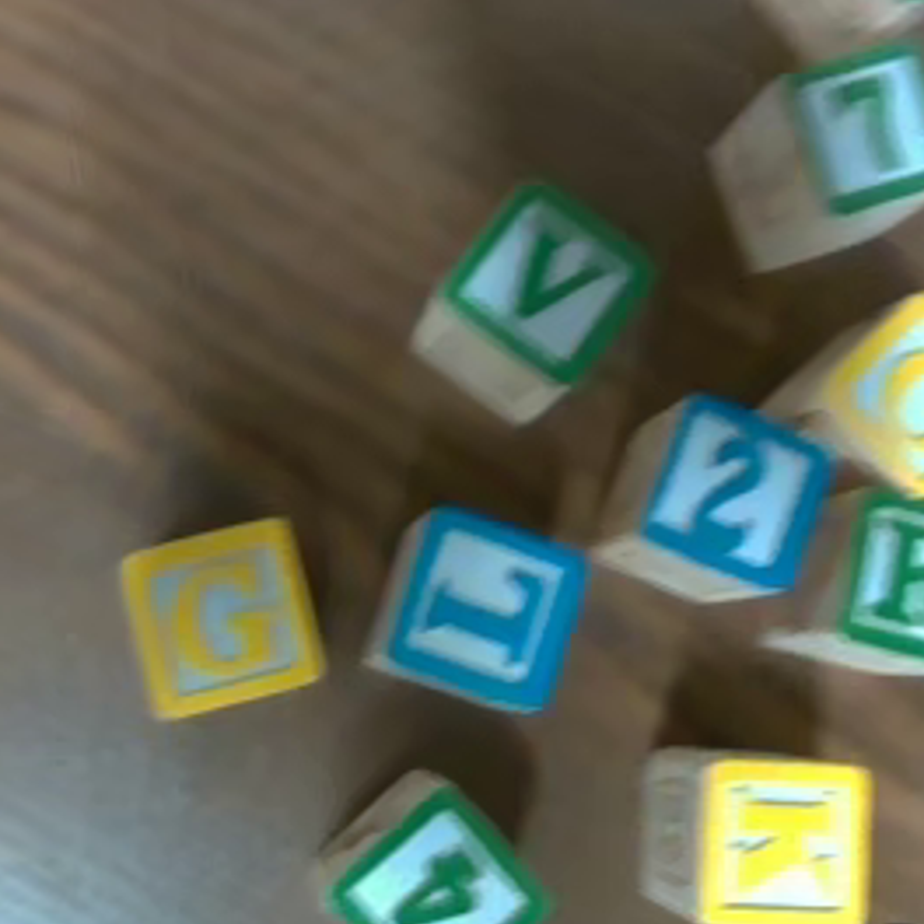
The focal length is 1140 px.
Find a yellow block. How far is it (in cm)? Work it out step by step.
Location: (215, 596)
Opposite edges: (137, 640), (307, 597)
Size in pixels = √((307 - 137)² + (640 - 597)²) = 175 px
True size ≈ 3.1 cm
Depth = focal length × true size / size in pixels = 1140 × 3.1 / 175 = 20.2 cm
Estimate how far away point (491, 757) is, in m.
0.23
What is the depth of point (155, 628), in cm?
20.0
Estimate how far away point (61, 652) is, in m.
0.23
